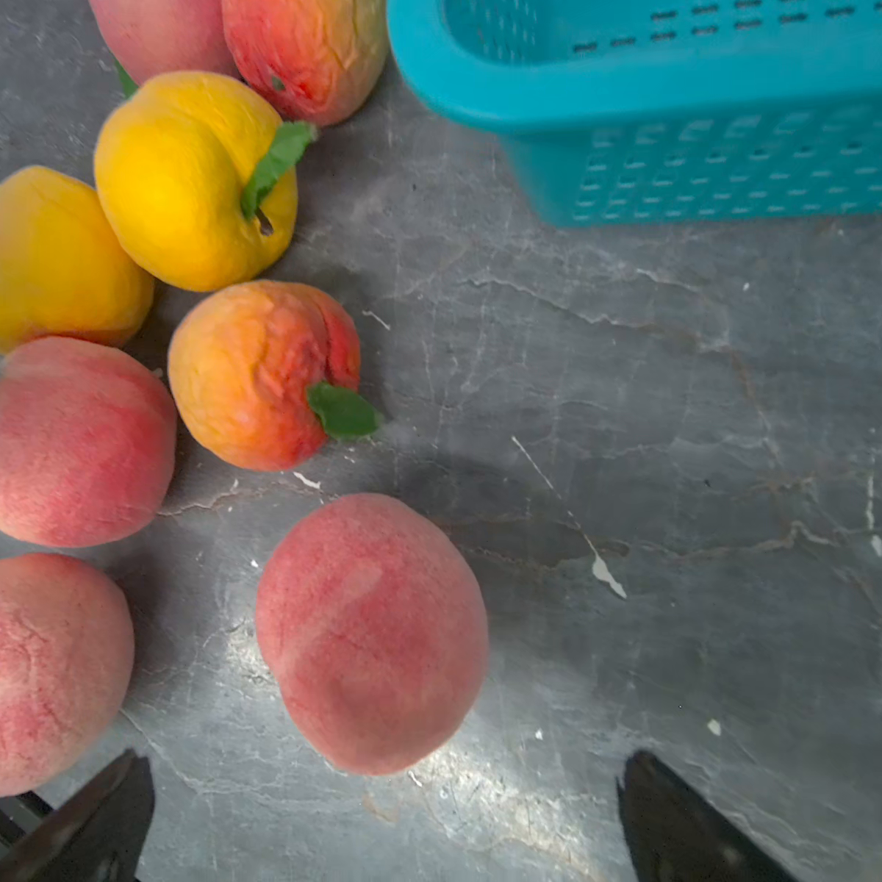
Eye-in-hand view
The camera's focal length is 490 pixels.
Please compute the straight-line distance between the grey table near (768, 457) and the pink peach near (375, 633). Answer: roughly 15.1 centimeters
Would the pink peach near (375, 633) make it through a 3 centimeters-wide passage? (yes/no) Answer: no
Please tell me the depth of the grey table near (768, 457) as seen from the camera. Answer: roughly 17.5 centimeters
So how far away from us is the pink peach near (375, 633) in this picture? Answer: roughly 13.0 centimeters
